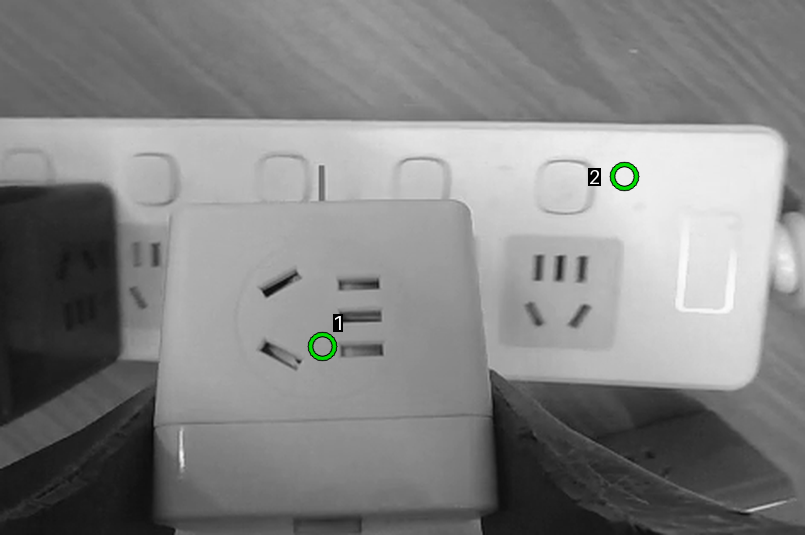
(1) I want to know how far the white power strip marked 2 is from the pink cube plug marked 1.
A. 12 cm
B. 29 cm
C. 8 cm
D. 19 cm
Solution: A
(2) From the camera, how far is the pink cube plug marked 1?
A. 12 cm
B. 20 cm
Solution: A
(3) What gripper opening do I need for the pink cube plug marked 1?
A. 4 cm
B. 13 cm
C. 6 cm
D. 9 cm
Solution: C
